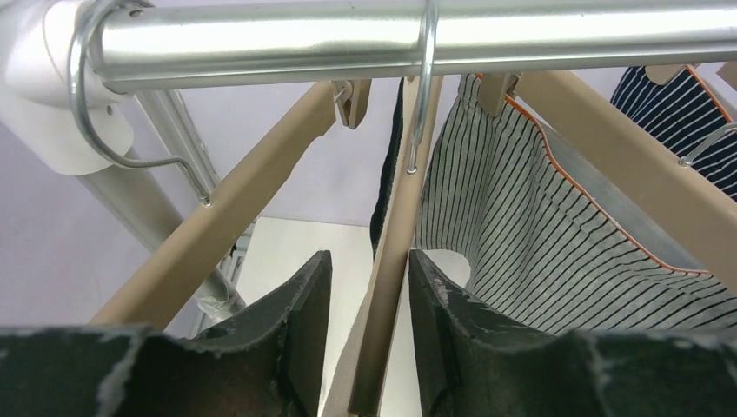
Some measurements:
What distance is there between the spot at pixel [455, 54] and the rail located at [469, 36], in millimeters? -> I'd say 5 mm.
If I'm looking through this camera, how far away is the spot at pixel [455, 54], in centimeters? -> 9.9 cm or so.
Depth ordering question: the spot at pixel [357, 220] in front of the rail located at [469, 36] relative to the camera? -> no
